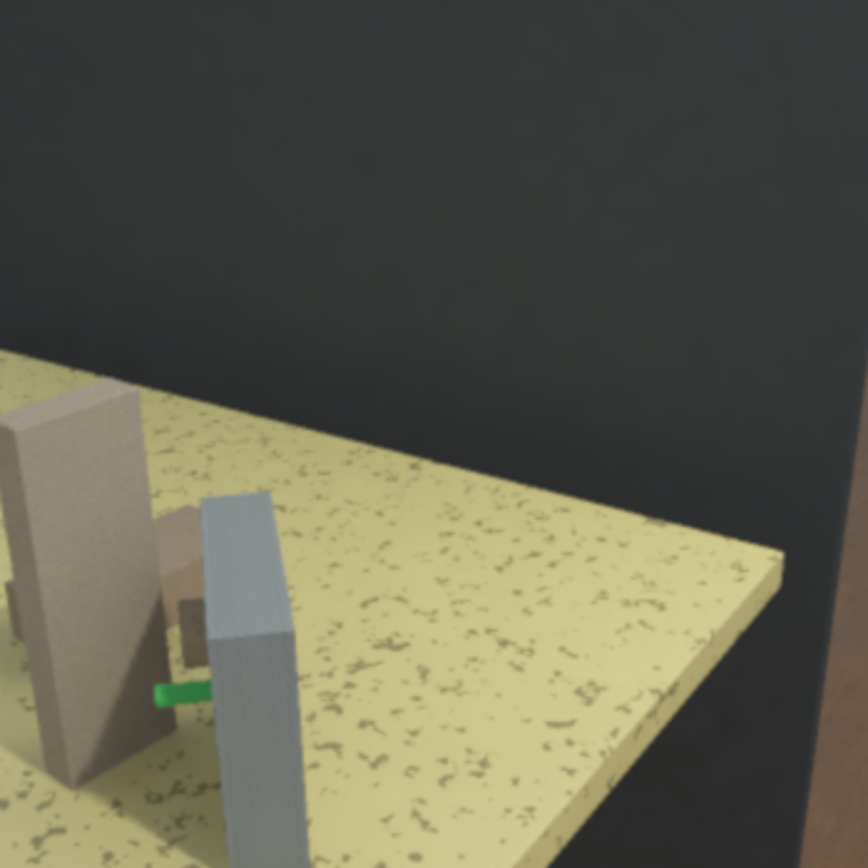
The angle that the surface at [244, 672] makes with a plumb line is 0 deg.
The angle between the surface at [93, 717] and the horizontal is 90 deg.
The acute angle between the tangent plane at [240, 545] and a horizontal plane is 0 deg.
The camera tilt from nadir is 67 deg.
